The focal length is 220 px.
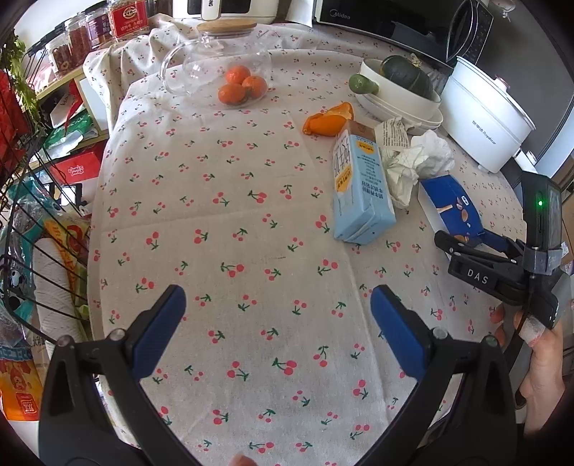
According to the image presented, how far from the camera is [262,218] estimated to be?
0.195m

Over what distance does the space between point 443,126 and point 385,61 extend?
191 millimetres

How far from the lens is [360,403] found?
122mm

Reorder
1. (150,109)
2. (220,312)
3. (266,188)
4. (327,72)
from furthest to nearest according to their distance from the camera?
(327,72)
(150,109)
(266,188)
(220,312)

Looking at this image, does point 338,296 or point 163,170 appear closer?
point 338,296

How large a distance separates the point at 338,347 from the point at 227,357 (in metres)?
0.084

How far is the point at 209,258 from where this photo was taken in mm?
173

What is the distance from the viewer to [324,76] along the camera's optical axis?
1.181ft

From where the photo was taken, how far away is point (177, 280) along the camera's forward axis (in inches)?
6.31

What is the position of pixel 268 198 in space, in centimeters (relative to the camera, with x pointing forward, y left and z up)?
(20.7, 0.9, 2.5)

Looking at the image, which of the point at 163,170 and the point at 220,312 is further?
the point at 163,170

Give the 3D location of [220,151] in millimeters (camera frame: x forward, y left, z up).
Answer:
(232, 64, 82)

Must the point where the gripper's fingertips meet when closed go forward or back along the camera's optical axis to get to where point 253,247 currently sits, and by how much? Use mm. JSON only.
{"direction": "forward", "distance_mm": 51}

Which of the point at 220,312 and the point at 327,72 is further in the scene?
the point at 327,72

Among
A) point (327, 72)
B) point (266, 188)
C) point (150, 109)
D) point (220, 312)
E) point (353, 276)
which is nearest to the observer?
point (220, 312)

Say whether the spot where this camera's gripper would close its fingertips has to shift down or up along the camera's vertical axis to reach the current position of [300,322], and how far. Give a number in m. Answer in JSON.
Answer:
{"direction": "down", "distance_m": 0.039}

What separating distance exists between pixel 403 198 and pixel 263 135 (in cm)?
17.5

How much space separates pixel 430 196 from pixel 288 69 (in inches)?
13.53

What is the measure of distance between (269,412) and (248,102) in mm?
363

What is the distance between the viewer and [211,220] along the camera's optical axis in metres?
0.190

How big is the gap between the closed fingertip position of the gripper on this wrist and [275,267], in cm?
4.5

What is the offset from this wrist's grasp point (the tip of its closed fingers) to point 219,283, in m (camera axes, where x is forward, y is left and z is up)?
(0.033, 0.045, -0.011)

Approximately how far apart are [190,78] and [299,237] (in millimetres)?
260

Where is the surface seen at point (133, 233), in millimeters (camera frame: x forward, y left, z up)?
(174, 133, -7)

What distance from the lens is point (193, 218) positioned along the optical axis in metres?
0.189

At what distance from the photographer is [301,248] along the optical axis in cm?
18.5

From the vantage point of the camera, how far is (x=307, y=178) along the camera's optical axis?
0.223 m
